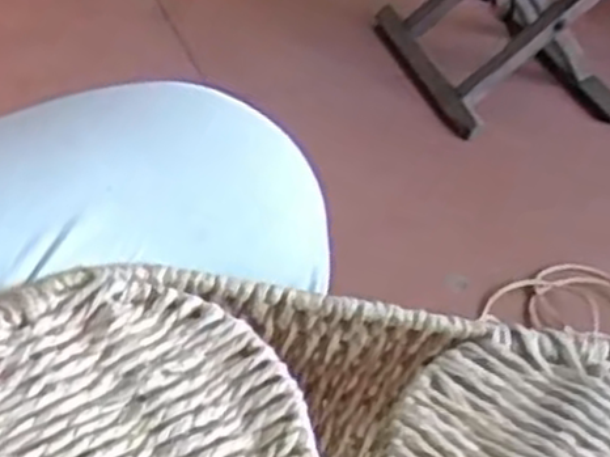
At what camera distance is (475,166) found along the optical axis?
127.0 cm

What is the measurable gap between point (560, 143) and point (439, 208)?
0.170 metres

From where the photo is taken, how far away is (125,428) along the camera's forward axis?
30.3 cm

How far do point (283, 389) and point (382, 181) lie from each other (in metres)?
1.022

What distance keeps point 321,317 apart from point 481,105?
3.225 feet

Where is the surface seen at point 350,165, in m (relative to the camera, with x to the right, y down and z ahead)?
(0.058, -0.082, 1.348)

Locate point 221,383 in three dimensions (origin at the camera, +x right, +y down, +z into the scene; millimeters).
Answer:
(-26, 48, 320)

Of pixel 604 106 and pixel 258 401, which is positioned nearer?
pixel 258 401

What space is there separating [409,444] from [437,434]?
0.012 meters

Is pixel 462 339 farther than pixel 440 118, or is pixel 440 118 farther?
pixel 440 118

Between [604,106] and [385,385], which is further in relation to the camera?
[604,106]

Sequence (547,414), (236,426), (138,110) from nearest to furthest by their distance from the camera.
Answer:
(236,426)
(547,414)
(138,110)

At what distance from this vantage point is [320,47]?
1.352 meters

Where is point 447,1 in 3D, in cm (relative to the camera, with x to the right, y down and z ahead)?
(18.6, -29.7, 136.1)

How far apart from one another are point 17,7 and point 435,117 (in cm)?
58.4

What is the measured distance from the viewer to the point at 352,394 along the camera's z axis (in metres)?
0.394

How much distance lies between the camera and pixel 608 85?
51.60 inches

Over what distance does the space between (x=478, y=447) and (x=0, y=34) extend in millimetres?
1156

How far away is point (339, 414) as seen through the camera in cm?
40.3

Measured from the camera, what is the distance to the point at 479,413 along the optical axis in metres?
0.341

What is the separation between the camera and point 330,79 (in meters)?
1.349

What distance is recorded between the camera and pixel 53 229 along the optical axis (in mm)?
336

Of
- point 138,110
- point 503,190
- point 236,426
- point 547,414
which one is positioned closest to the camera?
point 236,426
